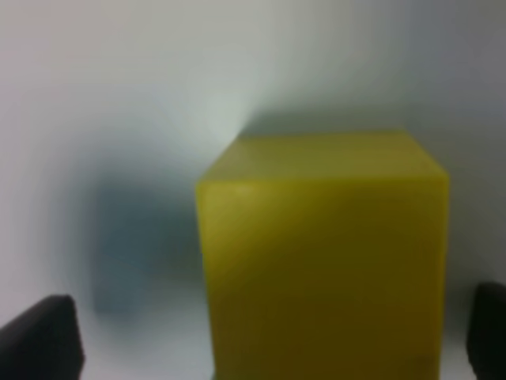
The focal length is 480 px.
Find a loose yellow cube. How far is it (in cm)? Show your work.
Position in the image: (324, 253)
Endpoints: (203, 255), (445, 255)
Size in the image = 445 - 203 = 242 px
Real size ~ 4.6 cm
Depth = focal length * real size / size in the image = 480 * 4.6 / 242 = 9.1 cm
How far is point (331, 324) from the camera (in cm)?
9.6
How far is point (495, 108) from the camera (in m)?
0.114
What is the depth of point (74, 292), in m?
0.140
